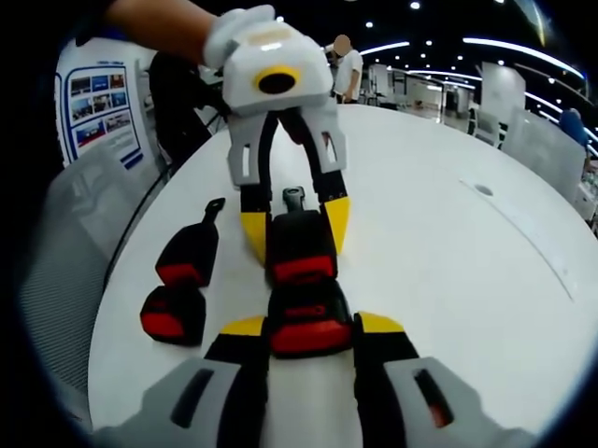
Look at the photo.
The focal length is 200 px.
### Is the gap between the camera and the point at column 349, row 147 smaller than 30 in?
Yes.

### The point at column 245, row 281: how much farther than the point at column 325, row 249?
Roughly 0.9 in.

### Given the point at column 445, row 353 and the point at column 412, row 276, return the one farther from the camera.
Probably the point at column 412, row 276.

